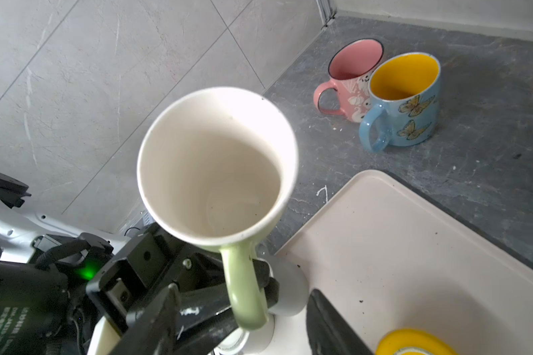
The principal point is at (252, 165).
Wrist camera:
Using the camera's axis convention (x right, y down, z forward), give the vector in cm that goes from the gripper's fingertips to the blue handle. (20.2, -12.7, 23.8)
Using camera axes x right, y down, z forward, what displacement in cm would take the gripper's fingertips to the blue butterfly mug? (26.6, -18.4, 26.6)
